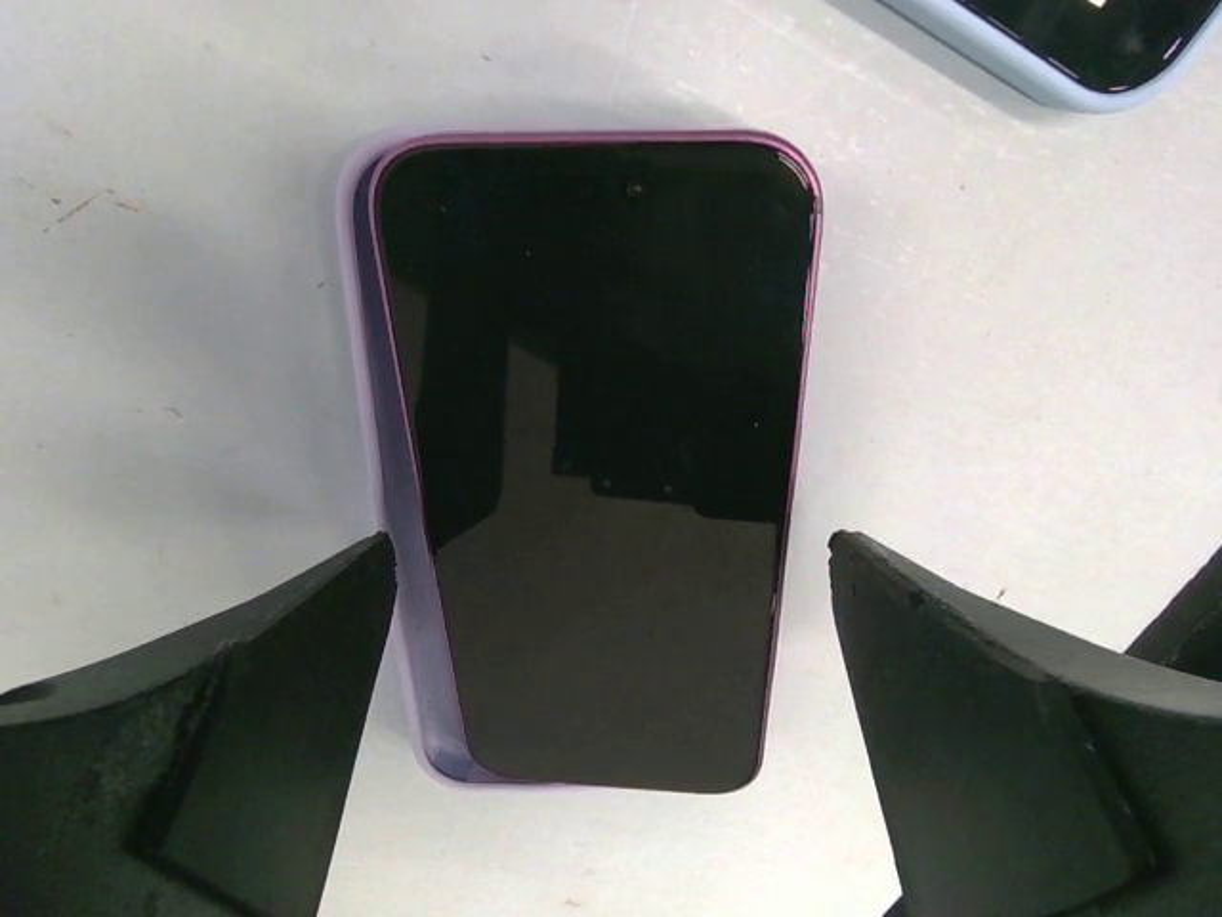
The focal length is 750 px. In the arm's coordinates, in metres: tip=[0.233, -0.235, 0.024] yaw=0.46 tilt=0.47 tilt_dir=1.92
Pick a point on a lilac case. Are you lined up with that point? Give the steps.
Lilac case: at (417, 631)
Where the gripper would land: (608, 551)
Gap right in the picture ≈ -0.045 m
Gap up in the picture ≈ -0.029 m
Picture right, in the arm's axes = (cos(yaw), sin(yaw)) = (cos(0.46), sin(0.46)) = (0.896, 0.444)
Picture up, in the arm's axes = (-sin(yaw), cos(yaw)) = (-0.444, 0.896)
Move = gap right * picture right + gap up * picture up = -0.045 * (0.896, 0.444) + (-0.029) * (-0.444, 0.896) = (-0.027, -0.046) m
New position = tip + move = (0.233, -0.235) + (-0.027, -0.046) = (0.206, -0.281) m
Distance to move = sqrt((-0.027)^2 + (-0.046)^2) = 0.053 m
Lined up (within 0.02 m)? 0.053 >= 0.02, so no
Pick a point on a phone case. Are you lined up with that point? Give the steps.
Phone case: at (1045, 85)
Where the gripper would land: (608, 551)
Gap right in the picture ≈ 0.076 m
Gap up in the picture ≈ 0.084 m
Picture right, in the arm's axes = (cos(yaw), sin(yaw)) = (cos(0.46), sin(0.46)) = (0.896, 0.444)
Picture up, in the arm's axes = (-sin(yaw), cos(yaw)) = (-0.444, 0.896)
Move = gap right * picture right + gap up * picture up = 0.076 * (0.896, 0.444) + 0.084 * (-0.444, 0.896) = (0.031, 0.109) m
New position = tip + move = (0.233, -0.235) + (0.031, 0.109) = (0.264, -0.126) m
Distance to move = sqrt(0.031^2 + 0.109^2) = 0.113 m
Lined up (within 0.02 m)? 0.113 >= 0.02, so no
